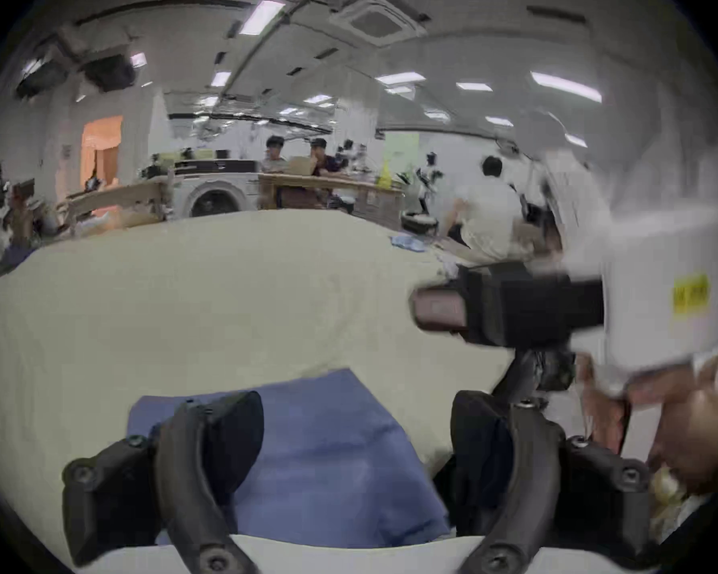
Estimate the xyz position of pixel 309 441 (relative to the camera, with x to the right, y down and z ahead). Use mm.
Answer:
(-45, 141, 174)

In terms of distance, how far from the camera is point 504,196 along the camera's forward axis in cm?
152.1

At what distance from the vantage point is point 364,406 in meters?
0.225

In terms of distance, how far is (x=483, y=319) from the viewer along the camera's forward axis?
0.125 m

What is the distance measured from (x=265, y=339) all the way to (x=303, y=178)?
1.580 m

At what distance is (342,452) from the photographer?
0.171 metres

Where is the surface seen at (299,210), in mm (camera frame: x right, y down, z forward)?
(-324, -418, 1171)

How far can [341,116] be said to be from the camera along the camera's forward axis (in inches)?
218.12

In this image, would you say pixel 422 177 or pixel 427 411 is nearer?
pixel 427 411

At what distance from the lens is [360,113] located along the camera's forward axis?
18.054 ft

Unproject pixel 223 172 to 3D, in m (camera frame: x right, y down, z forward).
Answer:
(-0.844, -0.723, 1.153)

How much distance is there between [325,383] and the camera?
0.244 m

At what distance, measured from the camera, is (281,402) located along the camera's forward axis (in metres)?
0.206

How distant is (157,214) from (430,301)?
1.879m

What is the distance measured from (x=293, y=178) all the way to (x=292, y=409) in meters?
1.636

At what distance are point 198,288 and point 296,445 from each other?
0.334 m

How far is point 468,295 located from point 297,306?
29.9 cm

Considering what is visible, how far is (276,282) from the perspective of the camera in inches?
17.06

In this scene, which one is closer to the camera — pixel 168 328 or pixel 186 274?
pixel 168 328

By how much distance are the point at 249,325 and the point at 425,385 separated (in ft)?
0.843

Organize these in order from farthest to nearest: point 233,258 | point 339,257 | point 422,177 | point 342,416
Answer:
point 422,177
point 339,257
point 233,258
point 342,416

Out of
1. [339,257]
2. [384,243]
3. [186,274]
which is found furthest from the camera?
[384,243]

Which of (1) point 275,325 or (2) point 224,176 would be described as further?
(2) point 224,176
